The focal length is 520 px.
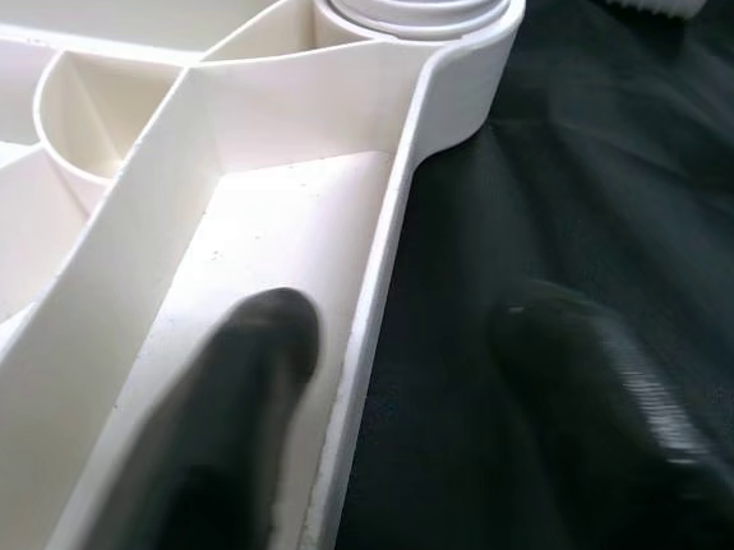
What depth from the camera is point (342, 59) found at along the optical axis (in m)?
0.15

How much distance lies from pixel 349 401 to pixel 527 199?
119 mm

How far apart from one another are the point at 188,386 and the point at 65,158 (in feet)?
0.37

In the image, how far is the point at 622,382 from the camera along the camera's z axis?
0.213 ft

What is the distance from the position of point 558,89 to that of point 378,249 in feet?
0.50

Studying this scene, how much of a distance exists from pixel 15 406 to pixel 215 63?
0.343 ft

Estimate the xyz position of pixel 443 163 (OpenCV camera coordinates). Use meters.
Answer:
(0.028, -0.040, 0.185)

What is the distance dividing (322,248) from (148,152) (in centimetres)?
5.4

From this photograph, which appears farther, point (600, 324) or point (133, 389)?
point (133, 389)

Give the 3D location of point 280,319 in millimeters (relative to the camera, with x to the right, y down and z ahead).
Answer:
(-13, 7, 81)

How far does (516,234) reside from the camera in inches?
6.43

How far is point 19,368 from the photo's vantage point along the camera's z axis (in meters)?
0.10

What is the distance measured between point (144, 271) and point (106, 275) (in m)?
0.02

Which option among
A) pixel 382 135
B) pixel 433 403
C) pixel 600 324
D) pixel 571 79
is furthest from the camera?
pixel 571 79

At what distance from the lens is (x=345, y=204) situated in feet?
0.54

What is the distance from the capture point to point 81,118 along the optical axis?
0.15 meters

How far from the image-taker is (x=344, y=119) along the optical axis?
16.4 cm

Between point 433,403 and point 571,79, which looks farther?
point 571,79

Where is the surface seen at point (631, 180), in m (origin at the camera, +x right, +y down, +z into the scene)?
(0.089, -0.032, 0.175)

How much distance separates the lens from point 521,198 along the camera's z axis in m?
0.17

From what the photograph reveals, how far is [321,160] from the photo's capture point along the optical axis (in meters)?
0.18

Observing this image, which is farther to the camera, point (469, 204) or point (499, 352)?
point (469, 204)

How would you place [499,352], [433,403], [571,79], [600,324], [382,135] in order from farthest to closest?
[571,79] > [382,135] > [433,403] > [499,352] > [600,324]
